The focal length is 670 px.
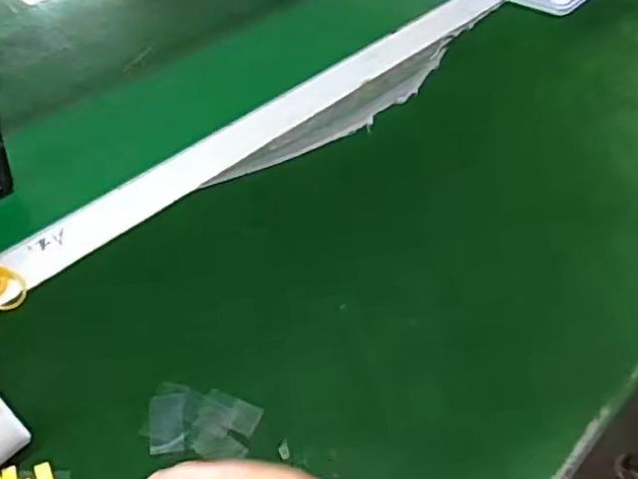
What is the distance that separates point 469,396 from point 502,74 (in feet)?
1.09

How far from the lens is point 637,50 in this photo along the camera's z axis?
644mm

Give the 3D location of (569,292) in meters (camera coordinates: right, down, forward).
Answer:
(0.149, 0.032, 0.419)

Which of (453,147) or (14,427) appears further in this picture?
(453,147)

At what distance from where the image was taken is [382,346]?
39.7 centimetres

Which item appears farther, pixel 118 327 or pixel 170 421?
pixel 118 327

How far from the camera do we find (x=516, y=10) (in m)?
0.69

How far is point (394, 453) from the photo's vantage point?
0.35 meters

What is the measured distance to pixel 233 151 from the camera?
513 mm

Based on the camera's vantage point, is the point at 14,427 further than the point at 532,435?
No

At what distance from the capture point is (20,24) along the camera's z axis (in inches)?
25.59

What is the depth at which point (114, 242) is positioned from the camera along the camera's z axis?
17.41 inches

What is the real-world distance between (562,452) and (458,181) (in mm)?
213

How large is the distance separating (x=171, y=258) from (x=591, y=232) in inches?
10.78

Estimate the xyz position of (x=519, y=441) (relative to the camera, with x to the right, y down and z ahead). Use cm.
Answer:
(10.1, 10.2, 35.5)

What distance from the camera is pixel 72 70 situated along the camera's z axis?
2.023ft

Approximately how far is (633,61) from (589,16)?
0.08 m

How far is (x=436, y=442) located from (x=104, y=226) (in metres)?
0.26

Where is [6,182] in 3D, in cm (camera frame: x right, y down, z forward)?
(-22.6, -4.1, 46.9)

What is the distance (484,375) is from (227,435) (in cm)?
14.5

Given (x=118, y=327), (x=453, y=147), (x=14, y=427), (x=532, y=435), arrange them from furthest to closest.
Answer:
1. (x=453, y=147)
2. (x=118, y=327)
3. (x=532, y=435)
4. (x=14, y=427)

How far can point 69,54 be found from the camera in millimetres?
630

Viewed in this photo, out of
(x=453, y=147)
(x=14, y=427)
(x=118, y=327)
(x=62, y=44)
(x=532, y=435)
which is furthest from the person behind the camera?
(x=62, y=44)
